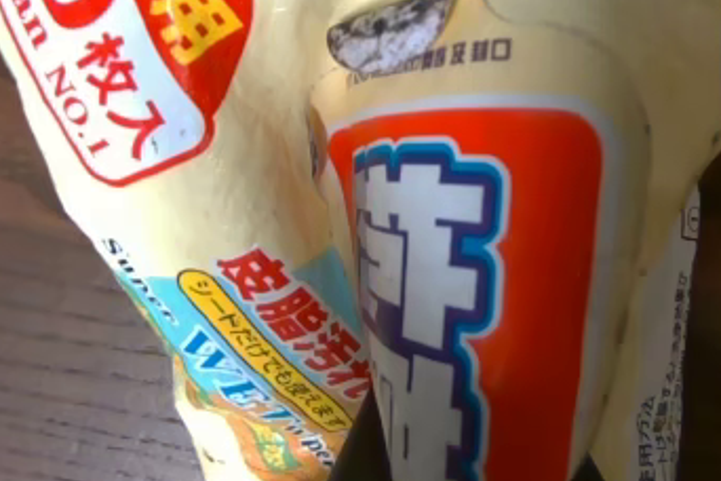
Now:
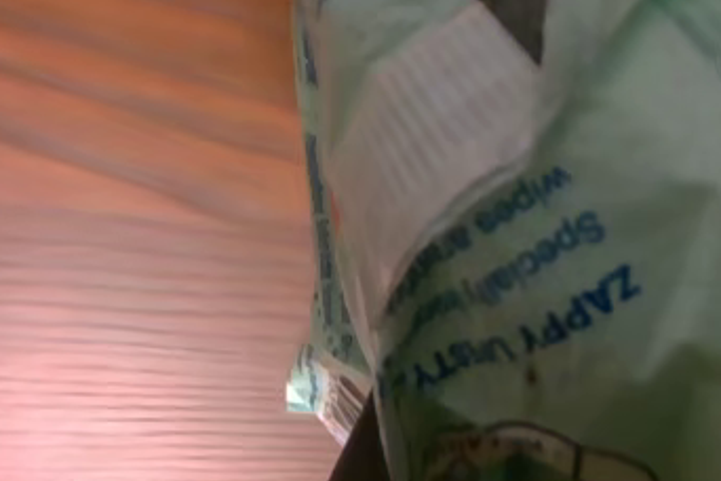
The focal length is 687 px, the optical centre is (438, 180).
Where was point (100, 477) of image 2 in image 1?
out of view
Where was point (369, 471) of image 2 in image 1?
on the gripper
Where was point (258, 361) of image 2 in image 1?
[180, 462]
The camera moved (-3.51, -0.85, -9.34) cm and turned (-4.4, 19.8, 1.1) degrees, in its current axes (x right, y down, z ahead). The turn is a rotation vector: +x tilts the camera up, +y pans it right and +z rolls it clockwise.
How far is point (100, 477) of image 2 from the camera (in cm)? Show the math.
Match in image 1: out of view, so can't triangulate
Depth by eye ≈ 19.2 cm
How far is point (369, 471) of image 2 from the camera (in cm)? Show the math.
Match in image 1: it moves with the camera, so can't triangulate
Depth by eye ≈ 6.6 cm
